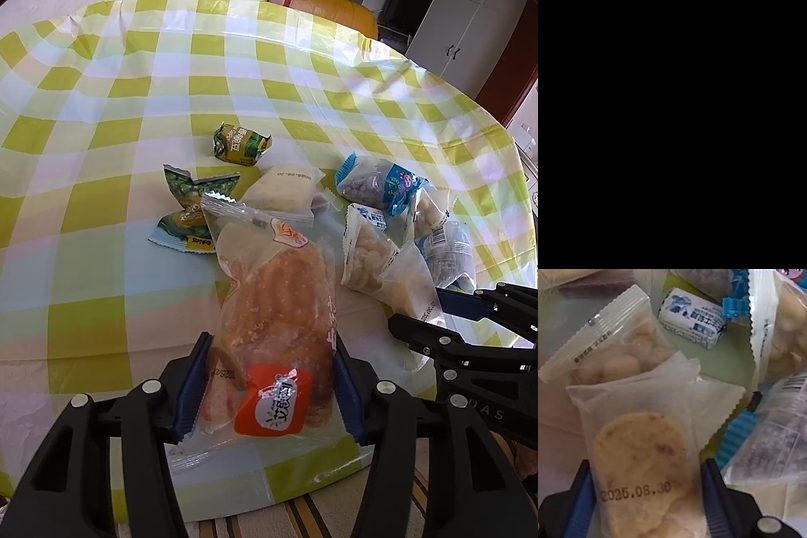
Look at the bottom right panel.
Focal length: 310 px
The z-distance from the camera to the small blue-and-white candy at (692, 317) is 151 mm.
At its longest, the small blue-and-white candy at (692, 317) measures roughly 34 mm.
